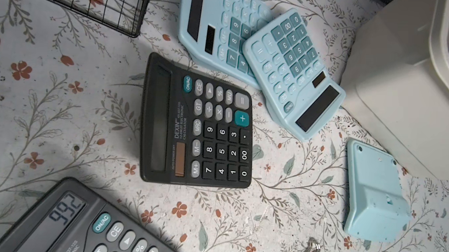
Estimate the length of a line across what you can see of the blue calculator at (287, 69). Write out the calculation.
Real size ≈ 14.5 cm
Edges: (262, 27), (321, 127)
Apparent size = √((321 - 262)² + (127 - 27)²) = 116 px
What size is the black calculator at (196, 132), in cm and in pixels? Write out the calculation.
Real size ≈ 11.8 cm
Edges: (193, 184), (201, 74)
Apparent size = √((201 - 193)² + (184 - 74)²) = 110 px
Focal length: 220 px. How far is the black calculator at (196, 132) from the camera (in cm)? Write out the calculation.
Depth = focal length × real size / apparent size = 220 × 11.8 / 110 = 23.6 cm
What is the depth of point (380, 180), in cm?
36.2
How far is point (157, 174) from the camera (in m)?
0.211
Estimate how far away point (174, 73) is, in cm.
23.6
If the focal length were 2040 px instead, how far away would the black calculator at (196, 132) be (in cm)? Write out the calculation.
Depth = focal length × real size / apparent size = 2040 × 11.8 / 110 = 218.8 cm
